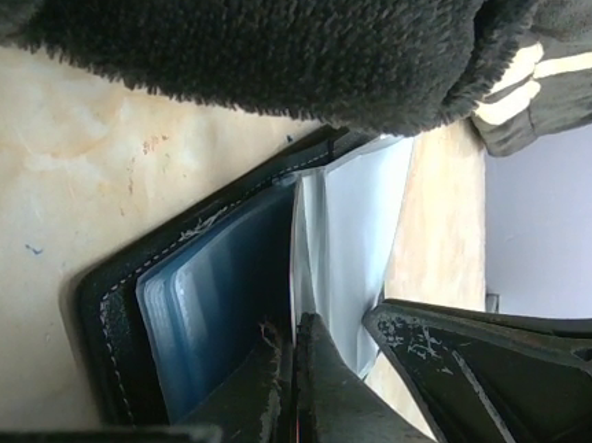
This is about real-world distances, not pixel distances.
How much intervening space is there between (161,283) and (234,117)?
5.0cm

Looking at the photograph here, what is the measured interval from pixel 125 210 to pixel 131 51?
0.040 metres

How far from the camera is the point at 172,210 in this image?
0.407 feet

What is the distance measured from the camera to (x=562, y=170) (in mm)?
599

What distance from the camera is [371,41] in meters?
0.079

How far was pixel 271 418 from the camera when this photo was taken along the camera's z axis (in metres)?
0.081

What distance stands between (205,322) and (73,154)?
0.047m

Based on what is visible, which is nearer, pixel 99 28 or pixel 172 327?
pixel 99 28

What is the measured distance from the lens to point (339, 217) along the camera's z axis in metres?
0.187

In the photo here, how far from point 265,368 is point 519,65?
244mm

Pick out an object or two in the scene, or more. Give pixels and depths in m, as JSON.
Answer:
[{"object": "dark blue-grey card", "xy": [219, 290], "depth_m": 0.132}, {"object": "fluffy black cushion", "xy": [253, 2], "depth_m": 0.079}]

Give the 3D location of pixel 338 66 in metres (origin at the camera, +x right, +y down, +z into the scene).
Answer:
(0.006, -0.020, 0.079)

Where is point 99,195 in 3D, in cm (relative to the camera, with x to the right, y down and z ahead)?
(-3.5, -0.5, 10.5)

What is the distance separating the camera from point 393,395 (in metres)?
0.289

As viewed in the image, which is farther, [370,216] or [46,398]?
[370,216]

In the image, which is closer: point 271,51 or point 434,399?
point 271,51

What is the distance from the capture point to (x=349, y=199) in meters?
0.190

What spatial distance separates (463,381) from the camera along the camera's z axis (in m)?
0.213
